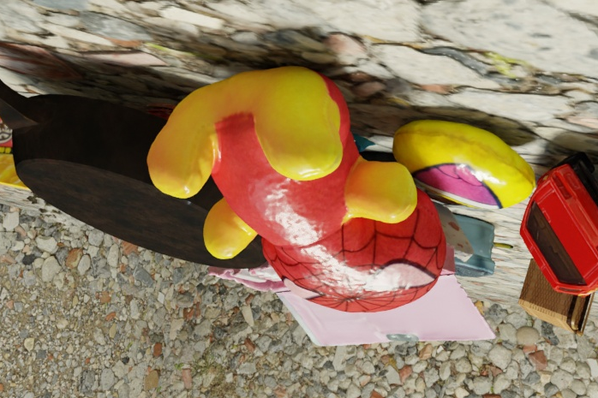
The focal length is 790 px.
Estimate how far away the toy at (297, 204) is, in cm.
49.1
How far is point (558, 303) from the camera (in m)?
0.783
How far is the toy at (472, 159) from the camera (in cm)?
50.0
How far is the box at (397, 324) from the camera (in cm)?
73.0
